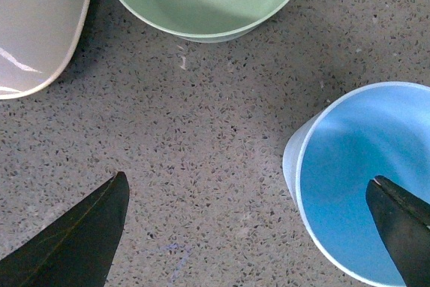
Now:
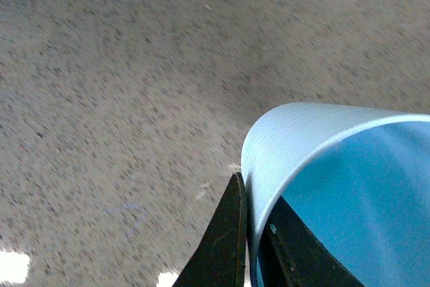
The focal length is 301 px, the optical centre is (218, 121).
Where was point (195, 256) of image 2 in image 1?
on the gripper
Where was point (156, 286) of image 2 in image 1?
out of view
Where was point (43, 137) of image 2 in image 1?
[153, 238]
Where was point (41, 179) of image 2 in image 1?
[149, 284]
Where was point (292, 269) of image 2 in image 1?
on the gripper
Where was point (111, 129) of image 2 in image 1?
[224, 233]
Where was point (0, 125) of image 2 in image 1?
hidden
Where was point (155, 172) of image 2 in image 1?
[270, 283]
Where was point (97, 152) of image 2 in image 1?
[209, 258]
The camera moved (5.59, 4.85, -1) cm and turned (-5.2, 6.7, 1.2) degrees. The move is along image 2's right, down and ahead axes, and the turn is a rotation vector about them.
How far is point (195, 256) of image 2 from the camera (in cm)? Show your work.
In image 1: it moves with the camera, so can't triangulate
Depth by eye: about 6.4 cm
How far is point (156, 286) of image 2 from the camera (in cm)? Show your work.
In image 1: out of view, so can't triangulate
Depth by eye: about 20.9 cm
